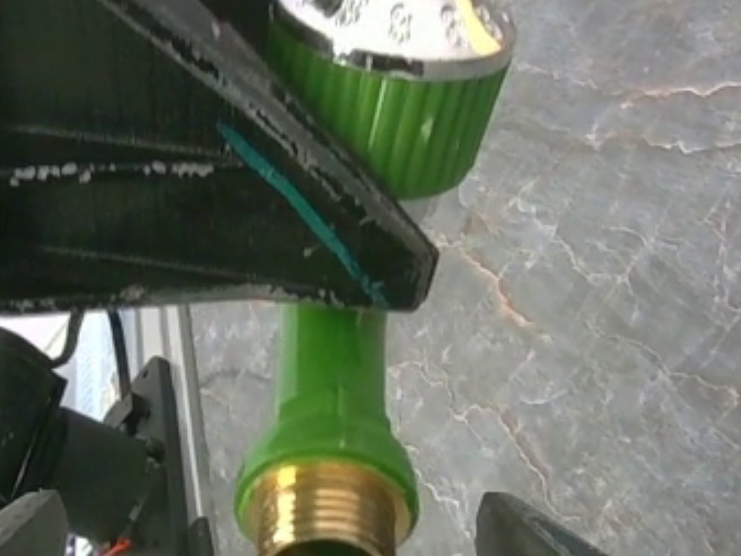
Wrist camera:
To get my fingers lined up with the chrome cap @ (398, 12), which way and how far do I move sideways? In cm, please. Right by 1.8 centimeters.
Project the fingertip-to-chrome cap @ (398, 12) vector onto the approach axis: how long is it? In cm, please. 3.8 centimeters.
